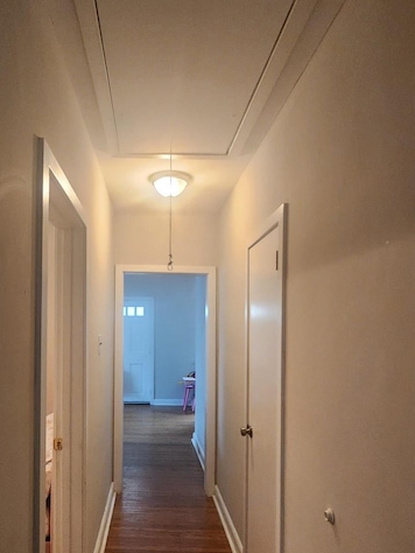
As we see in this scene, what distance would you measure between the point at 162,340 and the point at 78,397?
235 inches

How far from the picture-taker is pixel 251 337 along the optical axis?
245cm

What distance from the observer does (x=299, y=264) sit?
1724mm

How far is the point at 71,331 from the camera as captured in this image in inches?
77.0

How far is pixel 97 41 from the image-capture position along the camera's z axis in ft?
4.84

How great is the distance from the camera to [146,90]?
1.80 metres

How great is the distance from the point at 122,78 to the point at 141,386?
6.76 metres

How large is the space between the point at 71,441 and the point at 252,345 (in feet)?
3.85

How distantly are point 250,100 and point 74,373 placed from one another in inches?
60.2

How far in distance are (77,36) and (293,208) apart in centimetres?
105

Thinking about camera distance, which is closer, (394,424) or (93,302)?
(394,424)

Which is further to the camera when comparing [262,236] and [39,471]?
[262,236]

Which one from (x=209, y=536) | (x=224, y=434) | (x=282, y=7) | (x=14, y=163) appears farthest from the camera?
(x=224, y=434)

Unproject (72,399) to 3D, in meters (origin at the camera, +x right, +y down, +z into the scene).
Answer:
(-0.70, 0.64, 1.90)

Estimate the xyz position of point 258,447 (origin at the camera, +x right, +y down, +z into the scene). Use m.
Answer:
(0.27, 0.96, 2.15)

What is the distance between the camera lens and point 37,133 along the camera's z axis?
47.1 inches

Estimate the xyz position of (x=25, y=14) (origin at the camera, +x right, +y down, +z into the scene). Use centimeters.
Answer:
(-50, -69, 111)

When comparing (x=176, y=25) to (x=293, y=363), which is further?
(x=293, y=363)

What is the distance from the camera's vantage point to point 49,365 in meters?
2.24

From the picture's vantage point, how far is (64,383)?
1900mm

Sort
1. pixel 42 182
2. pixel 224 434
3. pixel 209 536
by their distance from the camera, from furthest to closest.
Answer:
pixel 224 434
pixel 209 536
pixel 42 182

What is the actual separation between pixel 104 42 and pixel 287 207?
973mm

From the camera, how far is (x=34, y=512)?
1.03 meters
